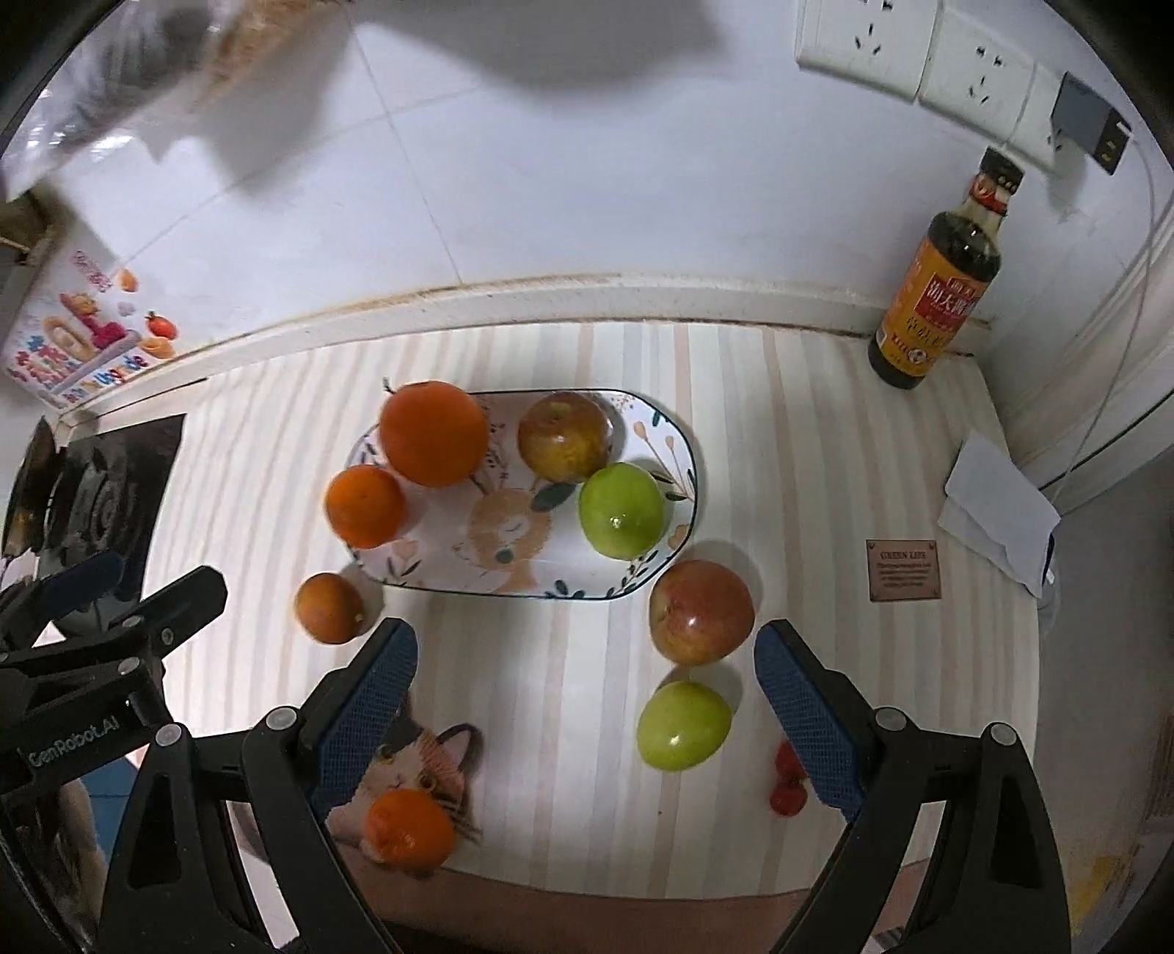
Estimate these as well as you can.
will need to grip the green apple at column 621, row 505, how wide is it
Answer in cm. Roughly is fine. 5 cm
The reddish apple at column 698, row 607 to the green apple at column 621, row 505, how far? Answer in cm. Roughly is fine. 8 cm
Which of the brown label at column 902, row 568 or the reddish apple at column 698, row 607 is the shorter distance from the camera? the reddish apple
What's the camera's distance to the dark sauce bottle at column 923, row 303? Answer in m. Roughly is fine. 0.25 m
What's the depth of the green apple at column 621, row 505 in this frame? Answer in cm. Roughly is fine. 27 cm
